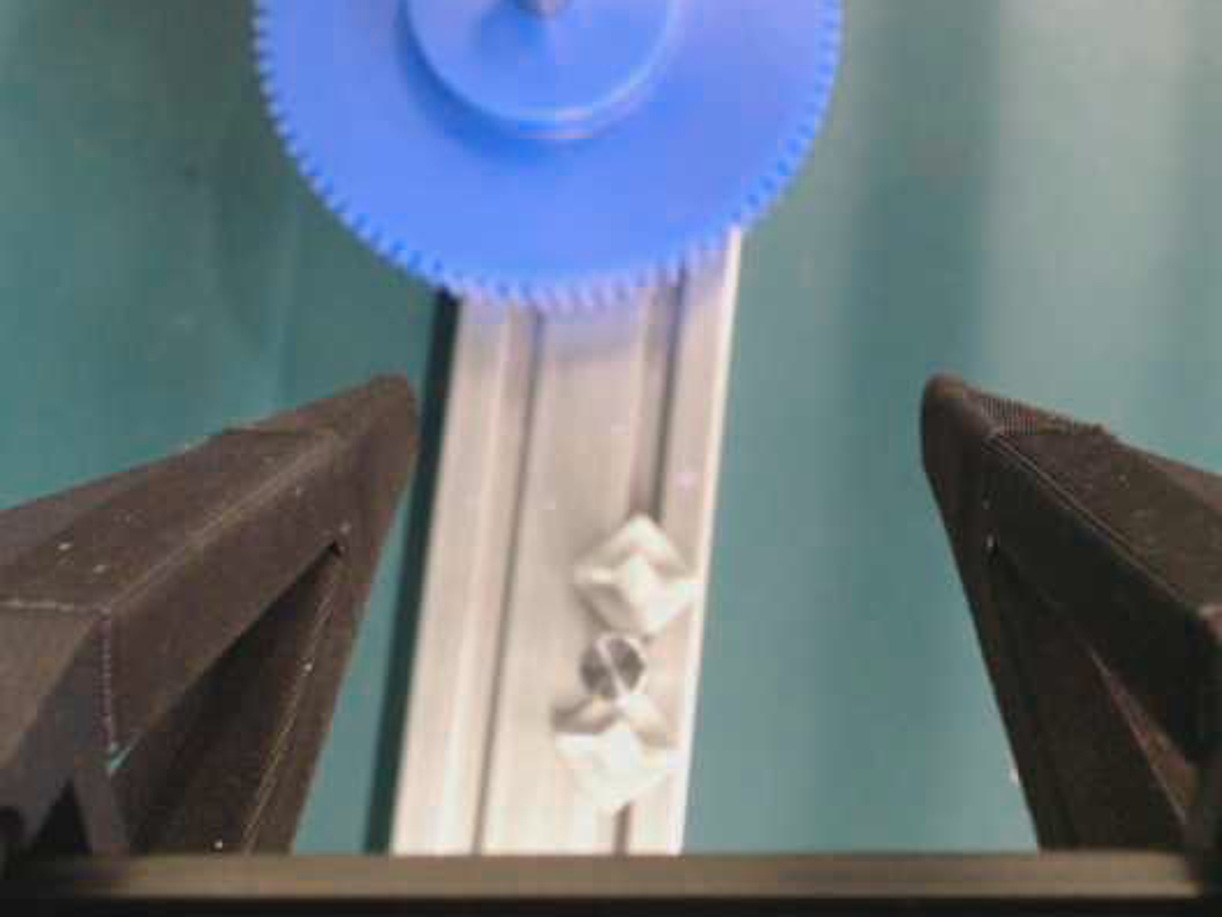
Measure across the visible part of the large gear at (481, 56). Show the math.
Physical span: about 12.5 cm
Endpoints: (260, 56), (838, 56)
Span in the image = 838 - 260 = 578 px
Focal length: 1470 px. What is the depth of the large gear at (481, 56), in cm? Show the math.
Distance = focal length * physical span / span in the image = 1470 * 12.5 / 578 = 31.8 cm
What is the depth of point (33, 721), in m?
0.089
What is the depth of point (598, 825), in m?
0.311
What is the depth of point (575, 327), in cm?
33.3
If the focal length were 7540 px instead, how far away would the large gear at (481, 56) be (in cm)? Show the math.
Distance = focal length * physical span / span in the image = 7540 * 12.5 / 578 = 163.1 cm
